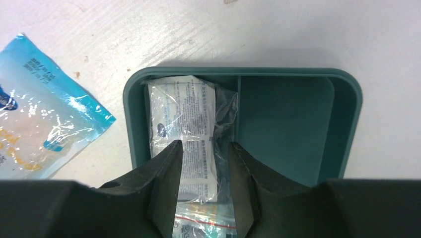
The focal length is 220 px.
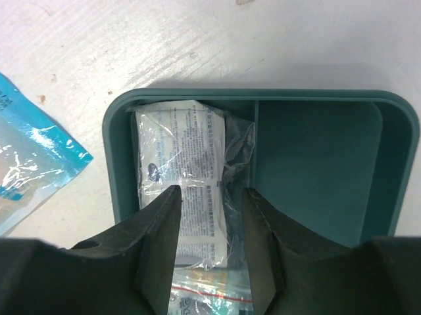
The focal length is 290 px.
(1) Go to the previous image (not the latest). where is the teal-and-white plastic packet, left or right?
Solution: left
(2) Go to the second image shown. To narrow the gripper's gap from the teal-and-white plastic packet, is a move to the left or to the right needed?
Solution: left
